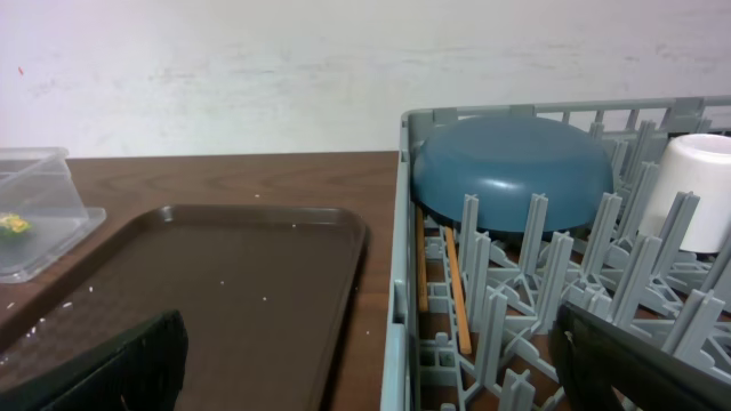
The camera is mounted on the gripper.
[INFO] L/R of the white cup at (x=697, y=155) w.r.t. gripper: right
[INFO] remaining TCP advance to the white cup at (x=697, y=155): 21.5 cm
